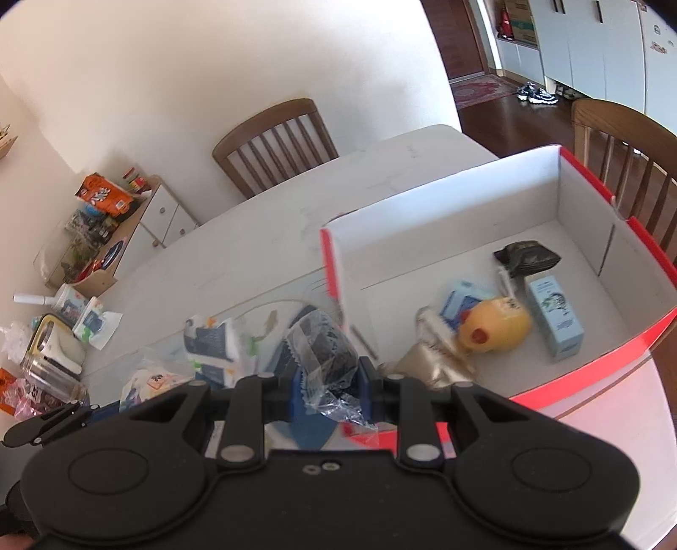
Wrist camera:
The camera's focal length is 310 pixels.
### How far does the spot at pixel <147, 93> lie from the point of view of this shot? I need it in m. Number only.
0.886

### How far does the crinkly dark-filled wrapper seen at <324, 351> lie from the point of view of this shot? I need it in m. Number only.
0.129

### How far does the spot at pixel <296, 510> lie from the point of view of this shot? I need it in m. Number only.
0.042

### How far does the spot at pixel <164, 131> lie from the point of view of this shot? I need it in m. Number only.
1.026

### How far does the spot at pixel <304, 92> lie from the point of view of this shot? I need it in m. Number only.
1.026

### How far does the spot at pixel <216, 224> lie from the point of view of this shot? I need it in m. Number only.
0.667

